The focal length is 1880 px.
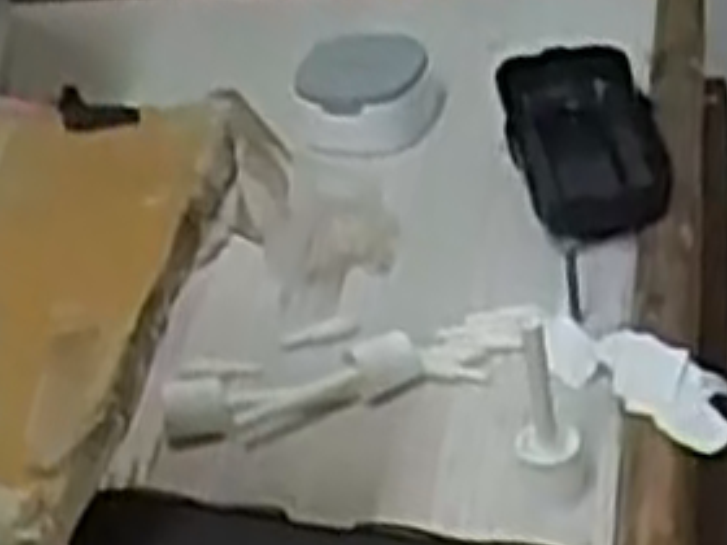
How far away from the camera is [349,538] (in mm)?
561

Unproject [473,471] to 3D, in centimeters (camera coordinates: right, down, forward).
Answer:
(3.5, 6.2, 59.4)

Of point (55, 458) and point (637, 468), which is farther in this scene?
point (637, 468)

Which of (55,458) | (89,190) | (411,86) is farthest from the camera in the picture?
(411,86)

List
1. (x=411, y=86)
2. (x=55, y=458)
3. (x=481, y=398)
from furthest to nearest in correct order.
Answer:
(x=411, y=86), (x=481, y=398), (x=55, y=458)

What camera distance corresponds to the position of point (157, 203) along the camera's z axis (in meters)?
0.458

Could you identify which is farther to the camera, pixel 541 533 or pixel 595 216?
pixel 595 216

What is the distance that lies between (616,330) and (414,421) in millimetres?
74

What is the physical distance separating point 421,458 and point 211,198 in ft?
0.548

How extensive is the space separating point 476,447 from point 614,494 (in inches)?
2.18

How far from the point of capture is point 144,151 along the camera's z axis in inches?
18.96

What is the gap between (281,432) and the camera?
63.2 cm

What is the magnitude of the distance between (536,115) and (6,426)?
0.423m

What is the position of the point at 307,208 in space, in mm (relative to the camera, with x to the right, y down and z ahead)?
(-21, -24, 696)

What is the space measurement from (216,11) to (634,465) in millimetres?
392

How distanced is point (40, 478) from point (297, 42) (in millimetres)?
453

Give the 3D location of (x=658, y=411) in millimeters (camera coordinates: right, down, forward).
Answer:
(93, 44, 601)

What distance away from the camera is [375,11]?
86.0cm

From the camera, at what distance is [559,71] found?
2.532 ft

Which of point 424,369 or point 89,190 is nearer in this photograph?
point 89,190

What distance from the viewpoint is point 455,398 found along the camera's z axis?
2.081 feet

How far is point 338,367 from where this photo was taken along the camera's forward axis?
25.07 inches

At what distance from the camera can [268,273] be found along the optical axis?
0.685 metres
